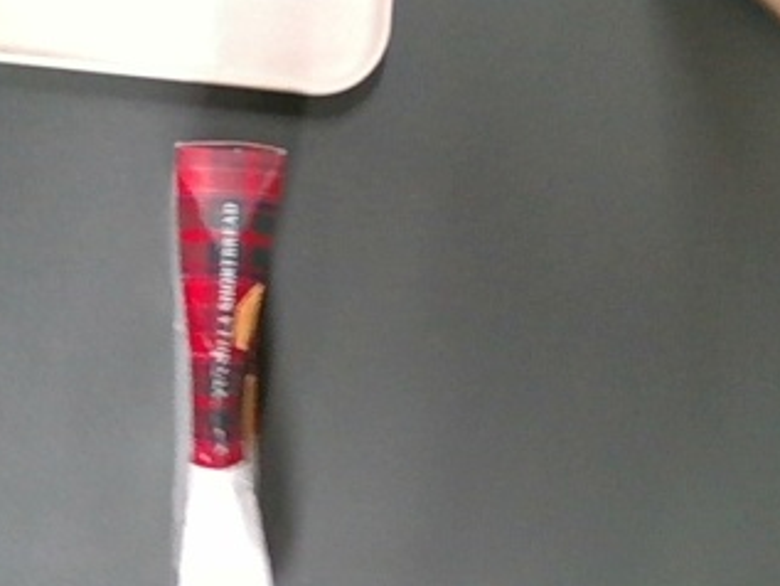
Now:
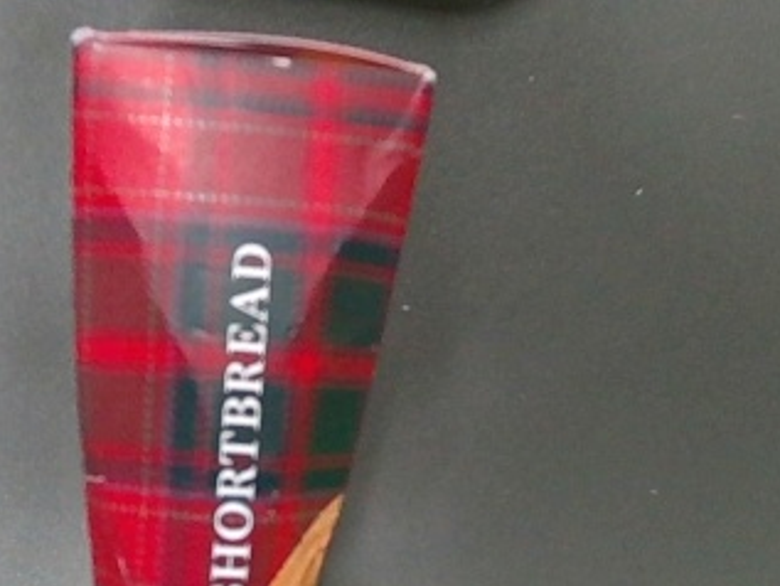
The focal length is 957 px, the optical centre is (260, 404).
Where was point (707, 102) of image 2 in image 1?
[442, 154]
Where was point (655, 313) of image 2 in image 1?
[425, 253]
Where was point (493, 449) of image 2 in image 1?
[351, 320]
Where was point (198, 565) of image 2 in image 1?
[215, 296]
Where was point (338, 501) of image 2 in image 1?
[260, 288]
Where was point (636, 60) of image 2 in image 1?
[406, 137]
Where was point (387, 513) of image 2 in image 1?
[302, 352]
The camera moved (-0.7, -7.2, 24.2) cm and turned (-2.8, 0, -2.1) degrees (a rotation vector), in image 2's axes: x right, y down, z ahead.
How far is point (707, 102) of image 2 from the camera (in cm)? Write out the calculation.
Match in image 1: (442, 154)
Lens distortion: small
With the camera's turn undone = (442, 154) rotated by (2.8, 0, 2.1) degrees = (455, 110)
Disparity in x = 455 - 707 = -252 px
Pixels from centre = 455 - 260 = 195 px
Depth = (focal length * move right - pixels from centre * move ahead) / disparity = (957 * (-0.7) - 195 * 24.2) / (-252) = (-669.9 - 4719) / (-252) = -5388.9 / (-252) = 21.4 cm
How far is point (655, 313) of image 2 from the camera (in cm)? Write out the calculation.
Match in image 1: (425, 253)
Lens distortion: small
With the camera's turn undone = (425, 253) rotated by (2.8, 0, 2.1) degrees = (433, 211)
Disparity in x = 433 - 655 = -222 px
Pixels from centre = 433 - 260 = 173 px
Depth = (focal length * move right - pixels from centre * move ahead) / disparity = (957 * (-0.7) - 173 * 24.2) / (-222) = (-669.9 - 4186.6) / (-222) = -4856.5 / (-222) = 21.9 cm
